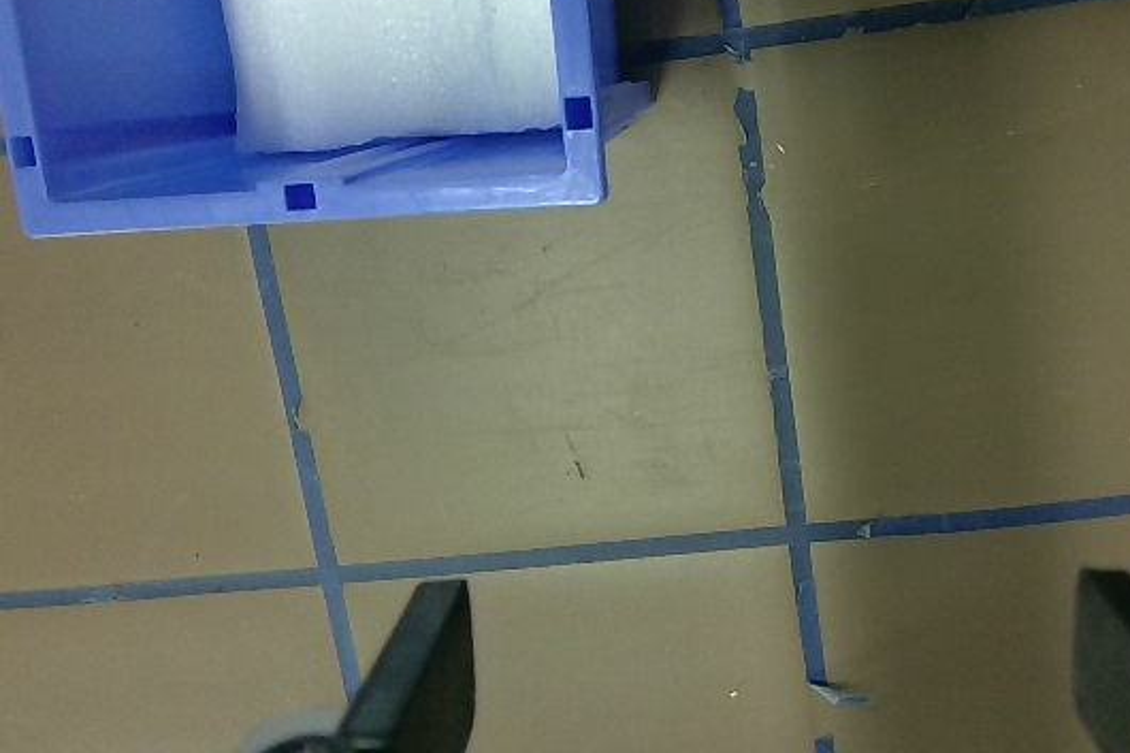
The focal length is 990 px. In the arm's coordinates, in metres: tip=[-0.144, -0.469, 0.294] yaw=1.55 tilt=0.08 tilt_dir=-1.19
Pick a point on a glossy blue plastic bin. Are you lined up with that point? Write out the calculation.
Glossy blue plastic bin: at (116, 60)
Going straight down, the gripper lands at: (768, 275)
Offset right in the picture ~ -0.237 m
Offset up in the picture ~ 0.098 m
Picture right, in the arm's axes = (cos(yaw), sin(yaw)) = (cos(1.55), sin(1.55)) = (0.021, 1.000)
Picture up, in the arm's axes = (-sin(yaw), cos(yaw)) = (-1.000, 0.021)
Move = offset right * picture right + offset up * picture up = -0.237 * (0.021, 1.000) + 0.098 * (-1.000, 0.021) = (-0.103, -0.235) m
New position = tip + move = (-0.144, -0.469) + (-0.103, -0.235) = (-0.247, -0.704) m
Length of the move = sqrt((-0.103)**2 + (-0.235)**2) = 0.257 m
Lined up (within 0.02 m)? 0.257 >= 0.02, so no
